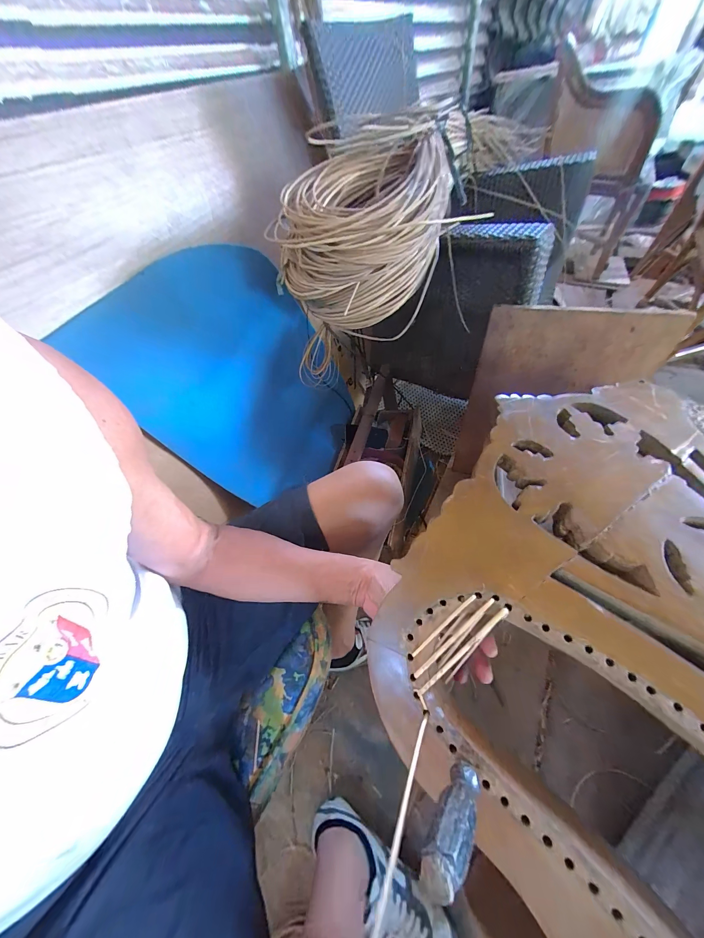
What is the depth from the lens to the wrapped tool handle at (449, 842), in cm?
19.4
